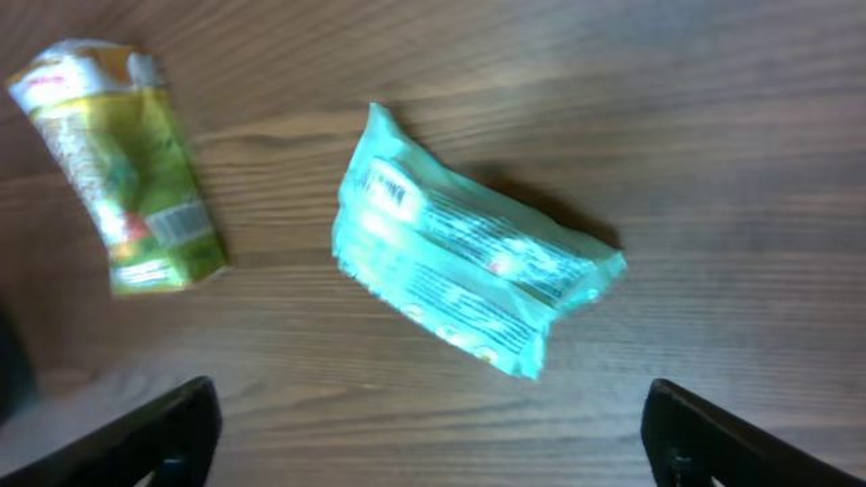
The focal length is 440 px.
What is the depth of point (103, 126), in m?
0.22
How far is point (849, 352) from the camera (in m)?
0.17
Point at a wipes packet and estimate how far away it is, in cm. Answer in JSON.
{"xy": [88, 89], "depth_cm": 21.4}
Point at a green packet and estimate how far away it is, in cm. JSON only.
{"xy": [458, 254], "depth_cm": 17.9}
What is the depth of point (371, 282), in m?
0.20
